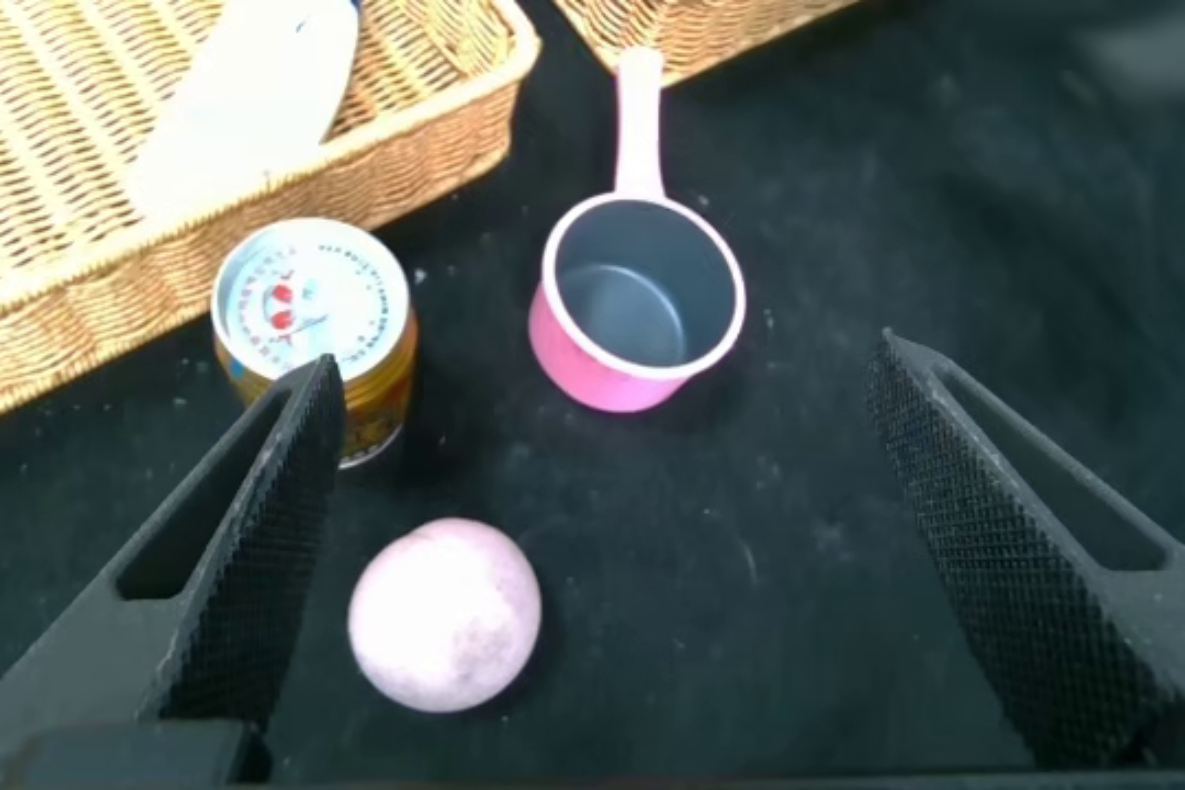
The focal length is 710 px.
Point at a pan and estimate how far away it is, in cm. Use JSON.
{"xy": [641, 308], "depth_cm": 34.9}
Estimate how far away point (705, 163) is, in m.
0.40
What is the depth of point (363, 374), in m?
0.22
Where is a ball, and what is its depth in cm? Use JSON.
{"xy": [444, 615], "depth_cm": 23.8}
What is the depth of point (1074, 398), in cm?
39.6
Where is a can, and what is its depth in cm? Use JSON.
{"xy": [317, 330], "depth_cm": 22.4}
